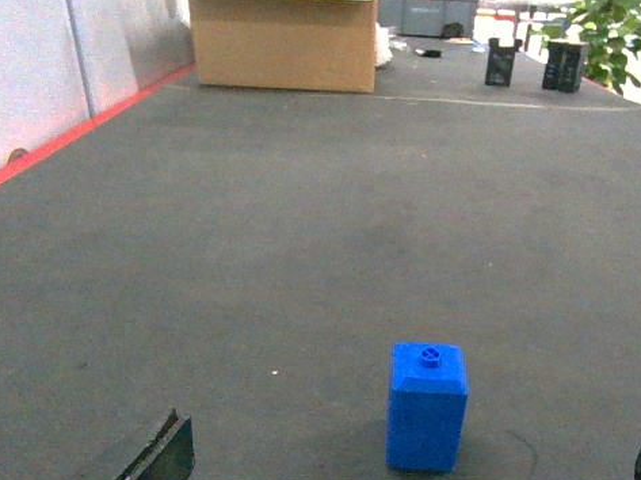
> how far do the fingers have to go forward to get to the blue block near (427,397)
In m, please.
0.166 meters
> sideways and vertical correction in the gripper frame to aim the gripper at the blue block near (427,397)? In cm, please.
Right: 2.3 centimeters / down: 14.4 centimeters
